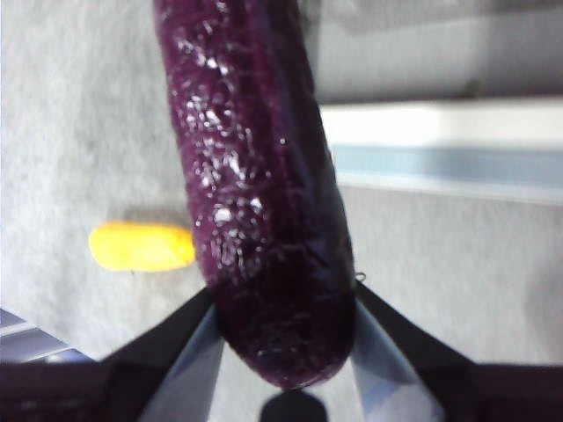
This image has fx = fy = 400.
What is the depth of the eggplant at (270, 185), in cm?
10.5
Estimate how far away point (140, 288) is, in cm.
41.0
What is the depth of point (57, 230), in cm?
49.6
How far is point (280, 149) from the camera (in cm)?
9.4
